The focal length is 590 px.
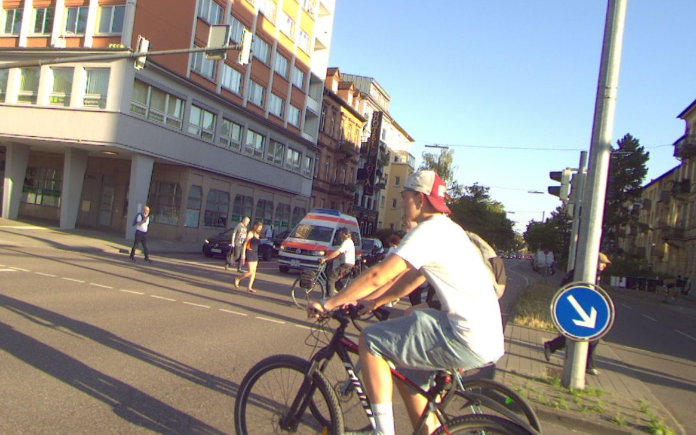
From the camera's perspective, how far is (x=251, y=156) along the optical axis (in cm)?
3791

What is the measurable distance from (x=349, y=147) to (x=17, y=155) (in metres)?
32.2

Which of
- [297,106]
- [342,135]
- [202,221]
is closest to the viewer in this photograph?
[202,221]

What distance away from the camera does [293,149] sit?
1741 inches

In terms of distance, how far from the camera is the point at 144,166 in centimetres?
2736

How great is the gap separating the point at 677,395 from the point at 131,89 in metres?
23.1

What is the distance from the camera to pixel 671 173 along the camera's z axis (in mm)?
66644

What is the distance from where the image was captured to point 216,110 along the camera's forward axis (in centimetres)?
3273

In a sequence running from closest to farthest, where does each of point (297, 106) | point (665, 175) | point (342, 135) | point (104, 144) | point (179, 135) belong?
point (104, 144) → point (179, 135) → point (297, 106) → point (342, 135) → point (665, 175)

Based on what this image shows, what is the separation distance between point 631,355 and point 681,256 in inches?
2083

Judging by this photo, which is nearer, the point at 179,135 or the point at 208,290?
the point at 208,290

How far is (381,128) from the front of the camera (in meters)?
70.5

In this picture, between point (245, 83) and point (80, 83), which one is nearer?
point (80, 83)

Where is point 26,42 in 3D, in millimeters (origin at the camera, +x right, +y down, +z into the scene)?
(-15823, -8315, 27061)

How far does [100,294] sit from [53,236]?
1560 centimetres

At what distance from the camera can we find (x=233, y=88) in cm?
3554

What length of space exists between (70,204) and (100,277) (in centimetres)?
1868

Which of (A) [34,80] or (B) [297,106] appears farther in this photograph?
(B) [297,106]

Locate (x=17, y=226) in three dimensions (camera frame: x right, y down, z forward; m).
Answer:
(-15.90, 0.41, 26.47)

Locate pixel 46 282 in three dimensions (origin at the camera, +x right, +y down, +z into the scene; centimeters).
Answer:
(-539, 112, 991)

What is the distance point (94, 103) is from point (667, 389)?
23950 mm

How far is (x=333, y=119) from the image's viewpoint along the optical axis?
54.3 metres

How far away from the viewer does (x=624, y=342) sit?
587 inches
